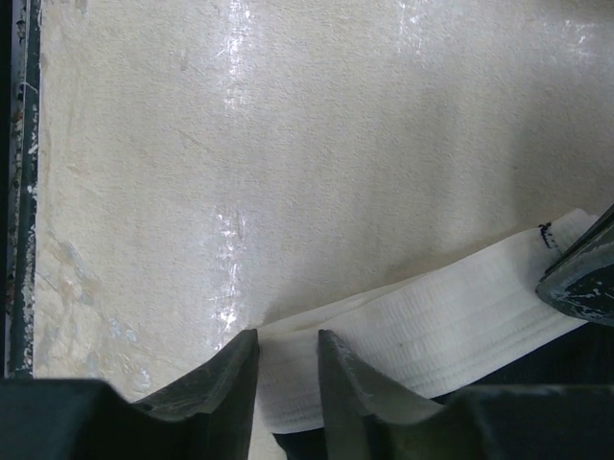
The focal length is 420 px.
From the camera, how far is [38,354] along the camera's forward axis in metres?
0.18

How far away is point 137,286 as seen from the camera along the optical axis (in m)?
0.17

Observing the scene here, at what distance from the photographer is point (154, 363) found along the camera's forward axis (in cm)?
17.0

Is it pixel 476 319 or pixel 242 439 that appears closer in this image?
pixel 242 439

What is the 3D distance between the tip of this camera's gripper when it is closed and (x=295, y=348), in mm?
13

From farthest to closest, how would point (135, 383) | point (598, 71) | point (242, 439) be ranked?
1. point (135, 383)
2. point (598, 71)
3. point (242, 439)

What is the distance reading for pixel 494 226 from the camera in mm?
146

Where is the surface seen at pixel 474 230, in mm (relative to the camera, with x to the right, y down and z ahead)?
(58, 0, 147)

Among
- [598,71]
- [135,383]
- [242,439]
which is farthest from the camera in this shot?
[135,383]

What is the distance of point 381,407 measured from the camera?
0.243 feet

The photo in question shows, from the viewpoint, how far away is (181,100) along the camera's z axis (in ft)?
0.52

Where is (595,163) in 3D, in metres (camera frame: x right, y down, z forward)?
(0.095, -0.022, 0.140)

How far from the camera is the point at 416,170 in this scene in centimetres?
14.8

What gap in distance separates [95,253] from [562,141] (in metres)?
0.18

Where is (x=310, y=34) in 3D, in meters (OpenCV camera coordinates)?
(0.001, -0.070, 0.150)

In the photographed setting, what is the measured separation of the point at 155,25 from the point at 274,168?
0.07 meters

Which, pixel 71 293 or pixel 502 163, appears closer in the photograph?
pixel 502 163

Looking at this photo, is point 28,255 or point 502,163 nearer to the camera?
point 502,163

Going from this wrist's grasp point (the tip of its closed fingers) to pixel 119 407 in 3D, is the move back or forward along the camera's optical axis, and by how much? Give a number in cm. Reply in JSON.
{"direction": "back", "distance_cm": 11.0}

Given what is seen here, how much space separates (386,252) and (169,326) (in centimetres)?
9.2

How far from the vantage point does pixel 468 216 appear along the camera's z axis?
147 millimetres

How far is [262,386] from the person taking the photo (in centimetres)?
15.9

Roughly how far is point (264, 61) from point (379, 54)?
0.04m

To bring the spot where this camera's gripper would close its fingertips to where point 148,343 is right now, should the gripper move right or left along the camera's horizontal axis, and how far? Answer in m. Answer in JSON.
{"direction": "left", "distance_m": 0.058}

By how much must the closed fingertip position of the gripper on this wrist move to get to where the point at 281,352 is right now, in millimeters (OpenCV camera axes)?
(-2, 8, 11)

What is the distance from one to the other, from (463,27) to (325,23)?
47 millimetres

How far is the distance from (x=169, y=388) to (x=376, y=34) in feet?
0.43
